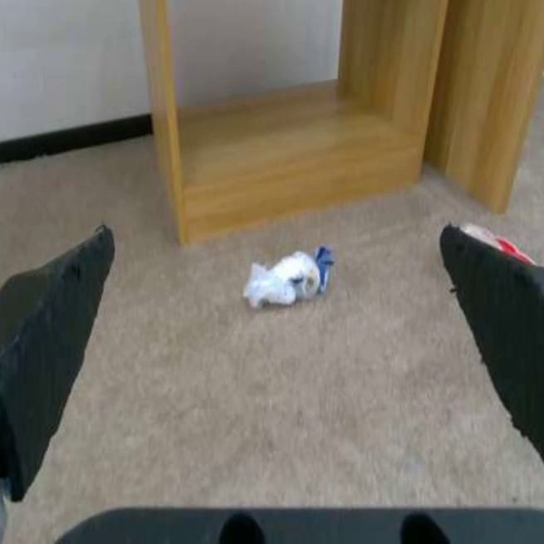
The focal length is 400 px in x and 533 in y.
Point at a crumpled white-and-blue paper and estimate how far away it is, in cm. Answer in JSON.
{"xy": [287, 276], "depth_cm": 66.9}
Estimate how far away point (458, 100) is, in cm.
88.6
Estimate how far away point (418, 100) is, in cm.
88.0
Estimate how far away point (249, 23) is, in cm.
116.8
